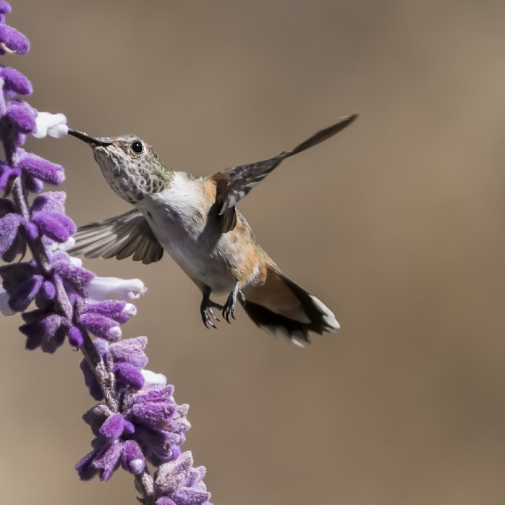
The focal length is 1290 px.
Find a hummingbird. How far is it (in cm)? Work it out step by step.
Location: (202, 234)
Edge pixels: (69, 132), (340, 325)
Apparent span = sqrt((340 - 69)**2 + (325 - 132)**2) = 333 px
Actual span ~ 9.0 cm
Depth = focal length * actual span / apparent span = 1290 * 9.0 / 333 = 34.9 cm
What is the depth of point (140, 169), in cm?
33.4
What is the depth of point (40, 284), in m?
0.24
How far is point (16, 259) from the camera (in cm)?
25.3
